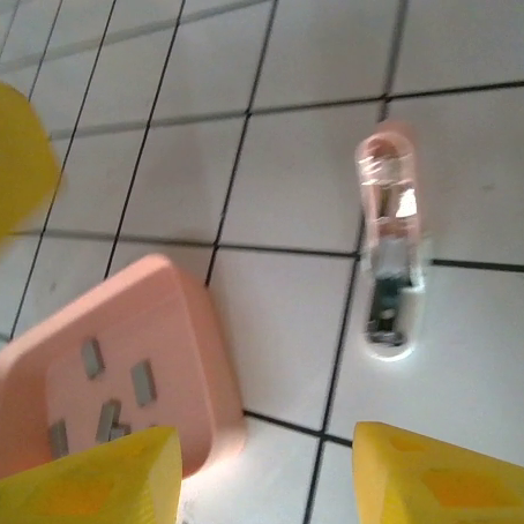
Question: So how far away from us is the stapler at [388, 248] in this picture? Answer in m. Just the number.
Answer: 0.225

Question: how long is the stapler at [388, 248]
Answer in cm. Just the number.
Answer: 10.9

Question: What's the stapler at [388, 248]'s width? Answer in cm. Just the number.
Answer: 2.9

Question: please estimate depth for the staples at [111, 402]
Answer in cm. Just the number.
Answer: 31.8

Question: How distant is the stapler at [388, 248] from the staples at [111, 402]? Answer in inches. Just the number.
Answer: 8.5

